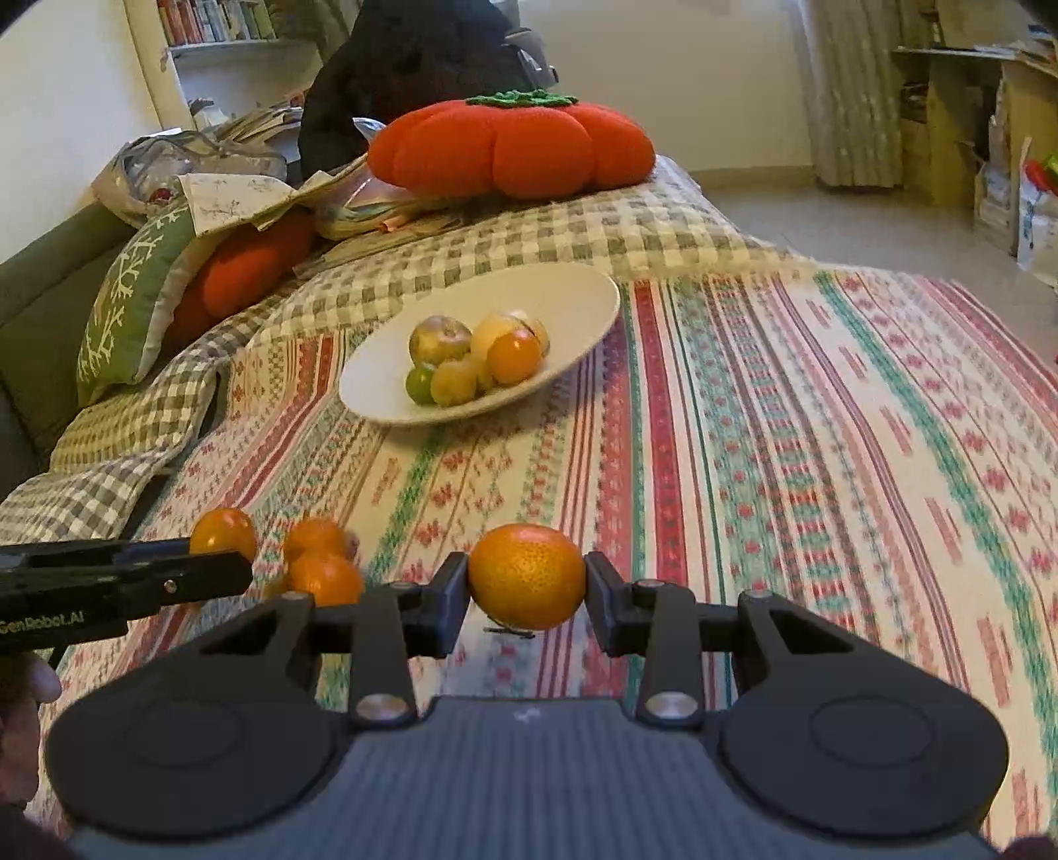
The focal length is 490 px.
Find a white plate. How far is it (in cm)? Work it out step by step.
Location: (574, 300)
Endpoints: (340, 393), (619, 296)
Size in the image = √((619 - 340)² + (393 - 296)²) = 295 px
Actual size ≈ 19.0 cm
Depth = focal length × actual size / size in the image = 490 × 19.0 / 295 = 31.6 cm
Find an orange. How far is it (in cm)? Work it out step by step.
Location: (527, 574)
Endpoints: (525, 629), (529, 524)
Size in the image = √((529 - 525)² + (629 - 524)²) = 105 px
Actual size ≈ 2.7 cm
Depth = focal length × actual size / size in the image = 490 × 2.7 / 105 = 12.6 cm
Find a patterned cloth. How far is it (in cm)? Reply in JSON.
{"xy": [843, 440], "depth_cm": 20.9}
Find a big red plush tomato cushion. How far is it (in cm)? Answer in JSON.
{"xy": [537, 144], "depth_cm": 41.7}
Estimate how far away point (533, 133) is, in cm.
41.7
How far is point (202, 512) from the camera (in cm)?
32.6
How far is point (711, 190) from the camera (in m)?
1.766
